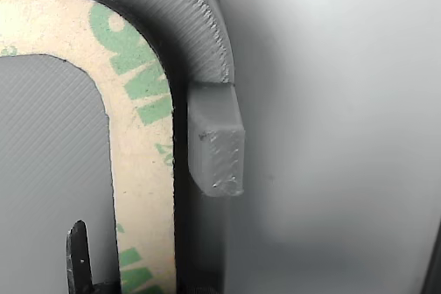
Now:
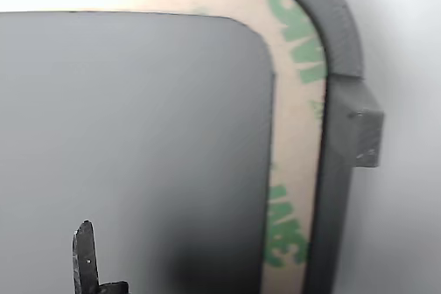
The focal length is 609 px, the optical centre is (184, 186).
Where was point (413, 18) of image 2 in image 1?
[313, 5]
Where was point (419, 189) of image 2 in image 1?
[336, 195]
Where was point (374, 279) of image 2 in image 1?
out of view
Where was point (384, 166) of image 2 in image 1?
[292, 173]
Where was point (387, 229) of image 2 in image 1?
[303, 241]
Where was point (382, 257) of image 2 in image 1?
[302, 271]
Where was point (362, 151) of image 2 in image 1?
[220, 178]
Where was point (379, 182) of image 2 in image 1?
[288, 191]
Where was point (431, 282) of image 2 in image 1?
[362, 293]
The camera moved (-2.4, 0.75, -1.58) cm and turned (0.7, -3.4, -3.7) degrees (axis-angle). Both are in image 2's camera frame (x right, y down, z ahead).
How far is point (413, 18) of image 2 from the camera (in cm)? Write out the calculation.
Match in image 1: (313, 5)
Lens distortion: too large to triangulate
Depth by eye ≈ 16.8 cm
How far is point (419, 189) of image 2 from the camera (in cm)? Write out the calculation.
Match in image 1: (336, 195)
Lens distortion: too large to triangulate
Depth by eye ≈ 19.6 cm
